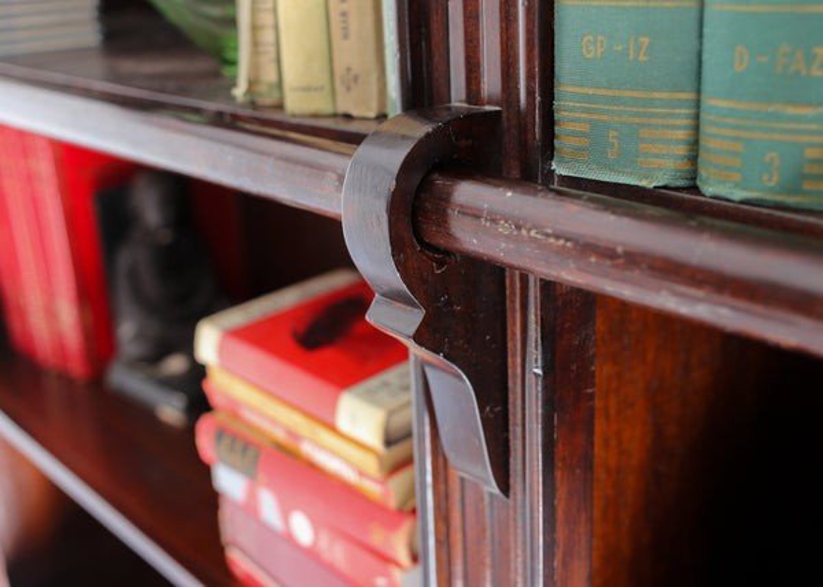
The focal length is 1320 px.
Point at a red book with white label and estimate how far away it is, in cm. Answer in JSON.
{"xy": [303, 488], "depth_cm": 76.8}
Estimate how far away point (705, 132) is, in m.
0.498
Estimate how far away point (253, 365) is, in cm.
79.2
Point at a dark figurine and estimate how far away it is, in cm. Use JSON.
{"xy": [161, 296], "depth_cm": 109.4}
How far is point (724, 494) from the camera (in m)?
0.705
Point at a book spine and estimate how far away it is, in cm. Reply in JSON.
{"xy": [62, 261], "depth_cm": 109.3}
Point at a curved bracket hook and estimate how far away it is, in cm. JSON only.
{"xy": [436, 283], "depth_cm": 54.2}
